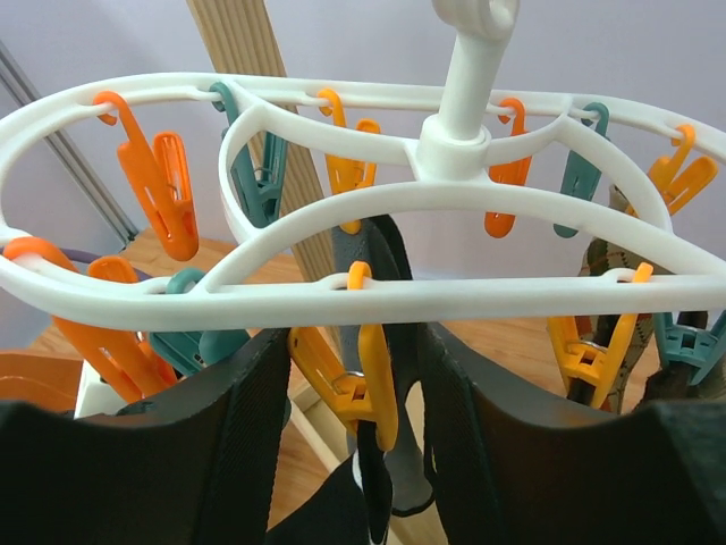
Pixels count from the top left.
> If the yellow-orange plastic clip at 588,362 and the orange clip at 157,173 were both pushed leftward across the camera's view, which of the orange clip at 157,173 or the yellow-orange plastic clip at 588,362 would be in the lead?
the orange clip
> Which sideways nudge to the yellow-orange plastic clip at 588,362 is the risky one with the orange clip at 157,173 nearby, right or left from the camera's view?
left
